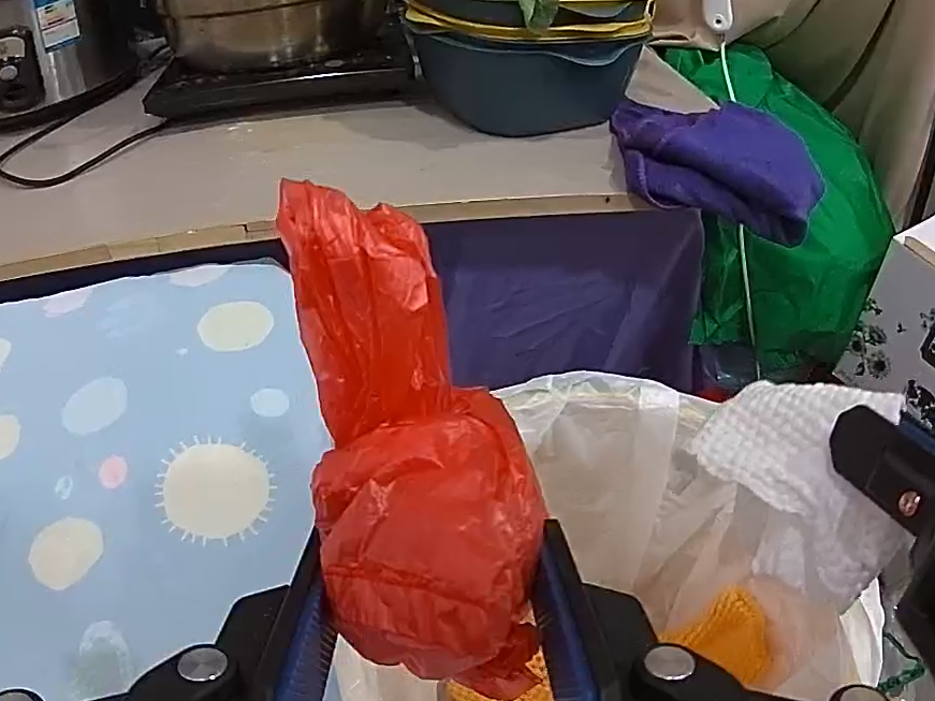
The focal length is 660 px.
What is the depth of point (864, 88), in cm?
84.9
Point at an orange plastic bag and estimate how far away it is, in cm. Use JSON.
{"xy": [428, 510], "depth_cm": 10.1}
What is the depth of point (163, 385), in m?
0.393
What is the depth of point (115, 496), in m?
0.331
